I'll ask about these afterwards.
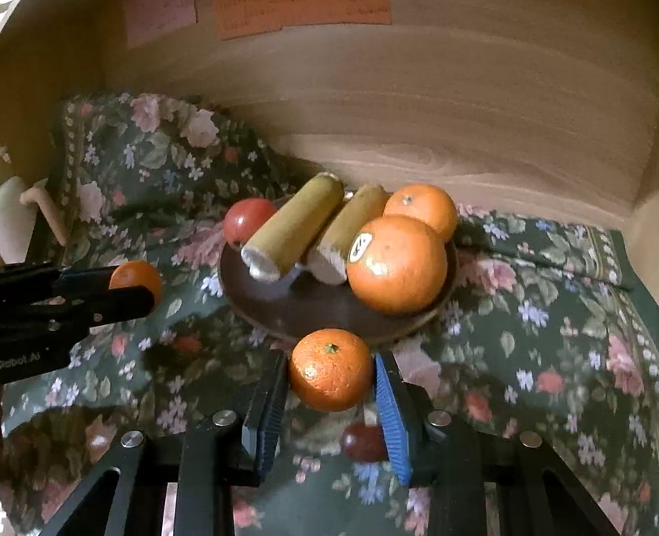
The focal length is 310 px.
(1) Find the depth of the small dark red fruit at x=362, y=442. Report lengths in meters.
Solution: 0.13 metres
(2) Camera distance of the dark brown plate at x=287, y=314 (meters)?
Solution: 0.21 metres
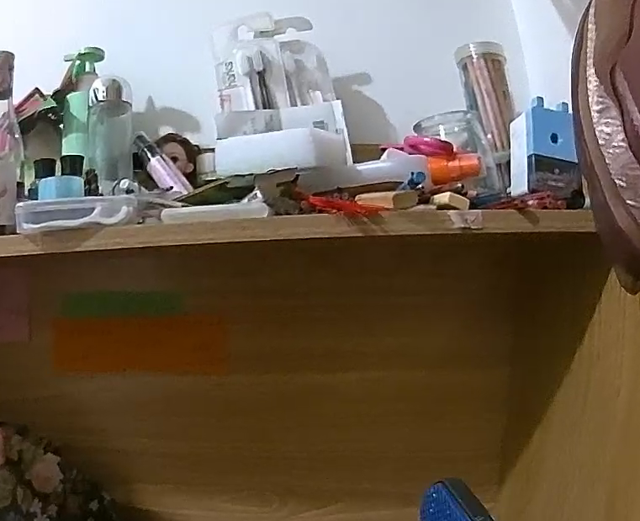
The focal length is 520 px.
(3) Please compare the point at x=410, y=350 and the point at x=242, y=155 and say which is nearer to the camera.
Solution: the point at x=242, y=155
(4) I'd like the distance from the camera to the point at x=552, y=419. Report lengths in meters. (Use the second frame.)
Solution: 0.43 metres
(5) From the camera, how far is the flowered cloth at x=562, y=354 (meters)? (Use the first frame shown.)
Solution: 0.17 metres
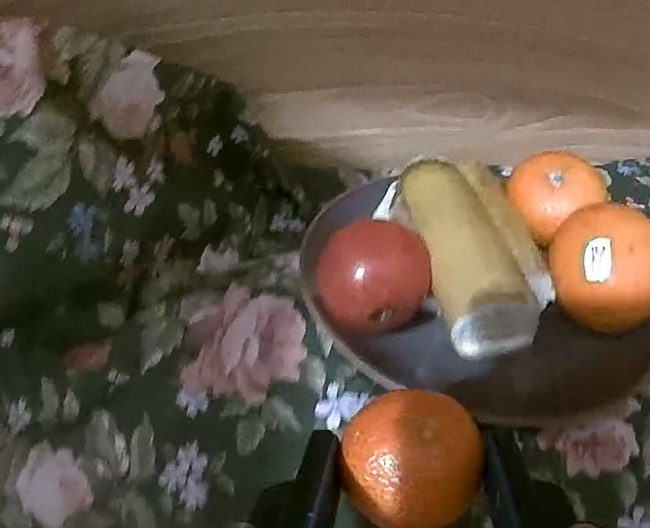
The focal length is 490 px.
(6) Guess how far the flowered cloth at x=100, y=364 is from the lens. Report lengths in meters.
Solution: 0.20 metres
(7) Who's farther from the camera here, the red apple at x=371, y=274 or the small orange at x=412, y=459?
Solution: the red apple
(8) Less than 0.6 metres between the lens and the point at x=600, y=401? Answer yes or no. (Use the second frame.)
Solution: yes
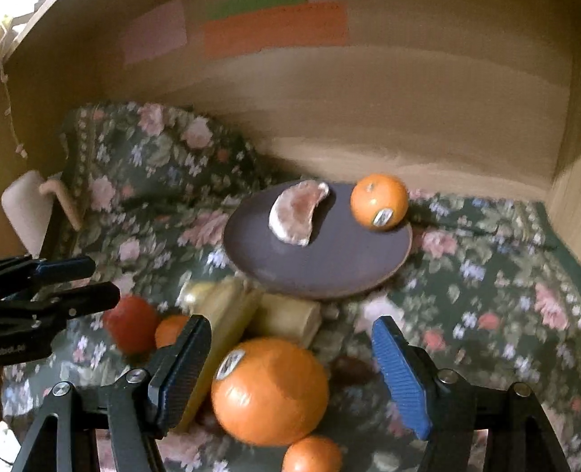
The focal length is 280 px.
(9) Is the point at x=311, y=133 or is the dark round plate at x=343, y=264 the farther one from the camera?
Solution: the point at x=311, y=133
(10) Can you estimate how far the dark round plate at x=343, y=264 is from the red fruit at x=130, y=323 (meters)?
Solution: 0.19 metres
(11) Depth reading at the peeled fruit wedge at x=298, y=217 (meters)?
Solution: 0.29 metres
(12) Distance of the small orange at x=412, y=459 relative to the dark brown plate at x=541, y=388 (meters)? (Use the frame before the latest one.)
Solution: 0.12 metres
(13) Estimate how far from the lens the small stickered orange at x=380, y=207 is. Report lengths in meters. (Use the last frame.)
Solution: 0.26 metres
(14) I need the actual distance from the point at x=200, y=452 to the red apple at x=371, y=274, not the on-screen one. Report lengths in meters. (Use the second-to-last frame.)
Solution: 0.10 metres
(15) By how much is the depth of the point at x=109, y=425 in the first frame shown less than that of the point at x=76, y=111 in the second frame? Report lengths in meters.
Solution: 0.31 metres
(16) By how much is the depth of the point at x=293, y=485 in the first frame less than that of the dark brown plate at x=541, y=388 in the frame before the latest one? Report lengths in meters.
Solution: 0.06 metres
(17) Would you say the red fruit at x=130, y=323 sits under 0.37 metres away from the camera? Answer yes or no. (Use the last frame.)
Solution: yes
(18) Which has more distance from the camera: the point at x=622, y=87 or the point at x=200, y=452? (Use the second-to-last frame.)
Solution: the point at x=622, y=87
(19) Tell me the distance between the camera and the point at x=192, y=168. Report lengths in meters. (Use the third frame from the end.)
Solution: 0.48 metres
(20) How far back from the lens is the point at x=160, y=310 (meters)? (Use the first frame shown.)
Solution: 0.23 metres
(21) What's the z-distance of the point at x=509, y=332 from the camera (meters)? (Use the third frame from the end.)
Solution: 0.54 metres
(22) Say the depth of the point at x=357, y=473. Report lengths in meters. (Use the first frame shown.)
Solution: 0.13 metres
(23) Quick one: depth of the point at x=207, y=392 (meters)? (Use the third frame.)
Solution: 0.20 metres
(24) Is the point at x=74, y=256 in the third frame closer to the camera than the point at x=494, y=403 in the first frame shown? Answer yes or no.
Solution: no
